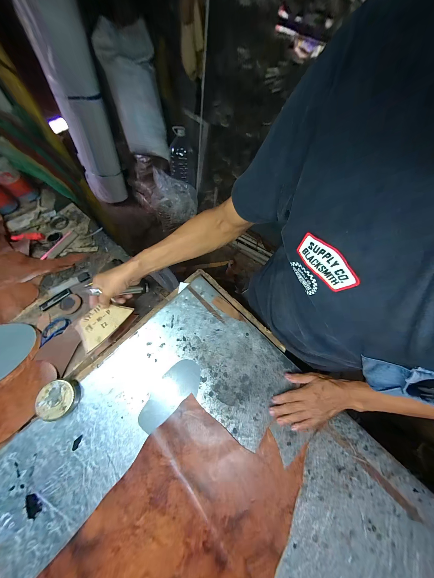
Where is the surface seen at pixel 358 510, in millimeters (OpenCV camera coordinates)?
(269, 423, 351)

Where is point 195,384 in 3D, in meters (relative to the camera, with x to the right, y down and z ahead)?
(-0.050, 0.223, 0.427)

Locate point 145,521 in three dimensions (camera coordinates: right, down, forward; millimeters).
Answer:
(-131, 429, 338)

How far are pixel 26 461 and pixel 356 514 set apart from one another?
2.142ft

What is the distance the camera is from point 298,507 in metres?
0.351

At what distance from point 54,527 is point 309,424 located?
515 mm

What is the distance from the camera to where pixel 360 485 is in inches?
14.32

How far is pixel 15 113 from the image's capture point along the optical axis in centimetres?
61.0

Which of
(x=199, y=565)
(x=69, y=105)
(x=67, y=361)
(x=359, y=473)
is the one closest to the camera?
(x=199, y=565)

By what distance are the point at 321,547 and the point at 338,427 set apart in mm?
196

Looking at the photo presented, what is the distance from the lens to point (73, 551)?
320 mm

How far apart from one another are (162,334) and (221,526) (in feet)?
1.237

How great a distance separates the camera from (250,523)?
341mm

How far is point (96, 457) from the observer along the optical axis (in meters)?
0.374

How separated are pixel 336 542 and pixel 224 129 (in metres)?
1.825

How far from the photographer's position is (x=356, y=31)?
0.132 m

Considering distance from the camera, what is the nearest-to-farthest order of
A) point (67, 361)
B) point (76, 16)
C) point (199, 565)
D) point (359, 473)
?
point (199, 565) → point (359, 473) → point (67, 361) → point (76, 16)

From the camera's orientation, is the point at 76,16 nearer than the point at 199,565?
No

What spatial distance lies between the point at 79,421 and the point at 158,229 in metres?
1.435

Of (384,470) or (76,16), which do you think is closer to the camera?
(384,470)

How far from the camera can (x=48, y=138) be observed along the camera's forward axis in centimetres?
72.9

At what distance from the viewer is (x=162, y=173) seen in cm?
156.4

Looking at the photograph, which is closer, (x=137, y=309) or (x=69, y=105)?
(x=137, y=309)
